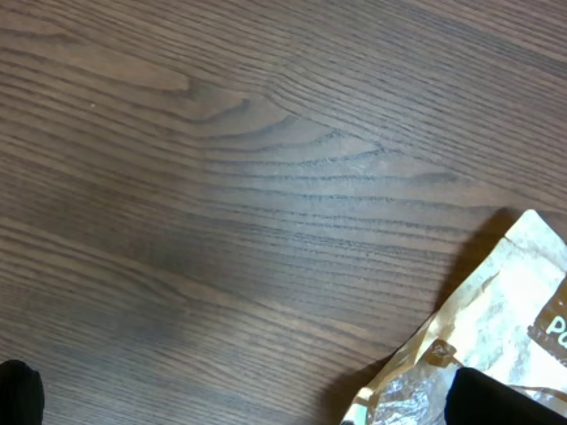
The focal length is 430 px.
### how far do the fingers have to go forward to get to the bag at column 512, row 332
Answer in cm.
13.6 centimetres

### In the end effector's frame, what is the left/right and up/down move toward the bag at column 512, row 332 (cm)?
Right: 16.8 centimetres, down: 9.5 centimetres

